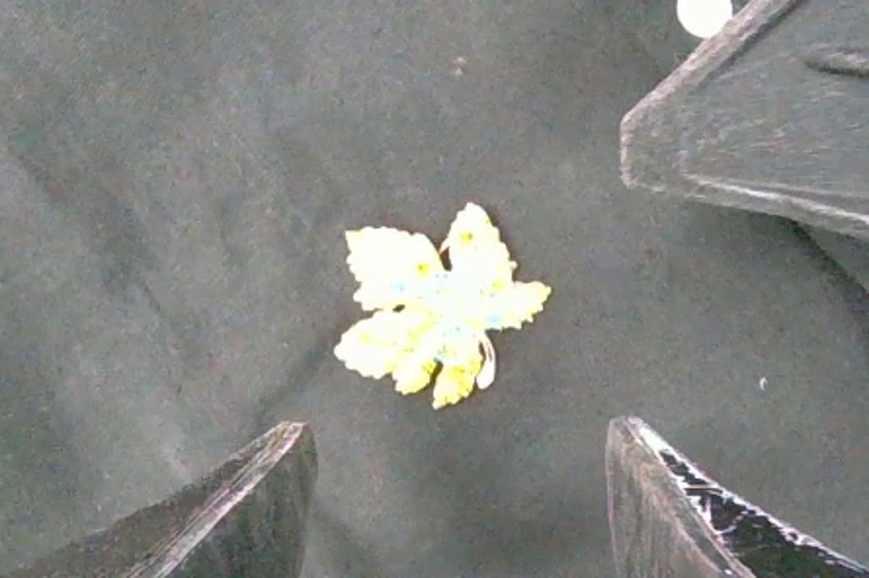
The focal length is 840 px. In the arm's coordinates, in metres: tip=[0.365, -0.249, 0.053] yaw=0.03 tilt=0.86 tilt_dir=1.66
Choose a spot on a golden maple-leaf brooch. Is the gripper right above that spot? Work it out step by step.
Golden maple-leaf brooch: pixel (438, 305)
Where the gripper would land: (474, 420)
Gap right in the picture ≈ -0.007 m
Gap up in the picture ≈ 0.024 m
Picture right, in the arm's axes = (cos(yaw), sin(yaw)) = (cos(0.03), sin(0.03)) = (1.000, 0.030)
Picture up, in the arm's axes = (-sin(yaw), cos(yaw)) = (-0.030, 1.000)
Move = gap right × picture right + gap up × picture up = -0.007 × (1.000, 0.030) + 0.024 × (-0.030, 1.000) = (-0.008, 0.024) m
New position = tip + move = (0.365, -0.249) + (-0.008, 0.024) = (0.357, -0.225) m
Length of the move = √((-0.008)² + 0.024²) = 0.025 m
Lined up (within 0.02 m)? 0.025 ≥ 0.02, so no
